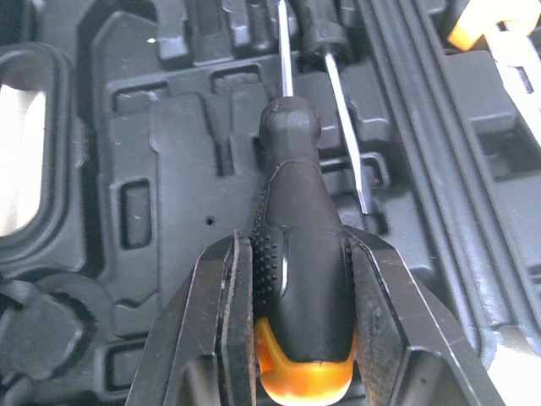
Measured from the camera, the farther of the black screwdriver @ x=300, y=279 and point x=523, y=122 is point x=523, y=122.
The distance between the lens and point x=317, y=167 is 0.098 metres.
The camera is separated from point x=483, y=293 by 0.107 metres.
In this image, the depth of point x=234, y=180 is roughly 0.131 metres.
Taking depth into account, point x=234, y=180 and the black screwdriver @ x=300, y=279 are 0.063 metres apart.
The distance from point x=389, y=121 to point x=161, y=263 is 0.103 metres.
Point x=338, y=336 has a depth from the camera of 0.074 metres.
The distance between the camera and point x=389, y=121 comes out to 0.131 metres.
